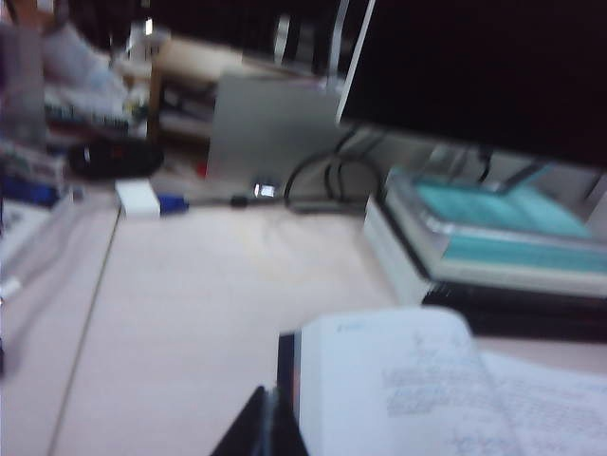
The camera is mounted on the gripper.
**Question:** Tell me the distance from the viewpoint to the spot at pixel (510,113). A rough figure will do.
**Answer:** roughly 18 in

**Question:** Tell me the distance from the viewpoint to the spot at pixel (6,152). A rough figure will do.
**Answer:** roughly 20 in

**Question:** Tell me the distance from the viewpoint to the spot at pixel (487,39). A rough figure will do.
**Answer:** roughly 16 in

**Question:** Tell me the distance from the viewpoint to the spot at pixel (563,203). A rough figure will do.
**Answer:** roughly 31 in

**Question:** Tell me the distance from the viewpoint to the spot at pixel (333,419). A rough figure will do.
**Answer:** roughly 13 in

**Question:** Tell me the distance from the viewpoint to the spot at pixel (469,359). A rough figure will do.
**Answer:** roughly 14 in

